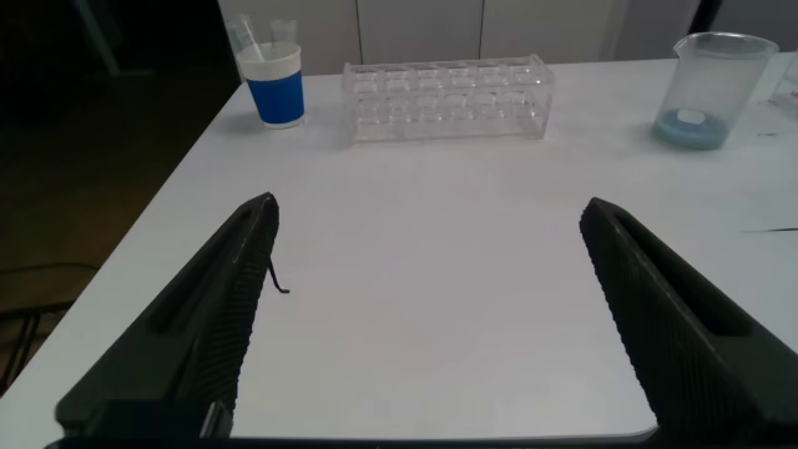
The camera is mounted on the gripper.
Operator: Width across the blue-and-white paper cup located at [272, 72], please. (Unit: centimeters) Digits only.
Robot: 6.4
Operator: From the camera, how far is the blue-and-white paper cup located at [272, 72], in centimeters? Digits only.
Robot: 48.1
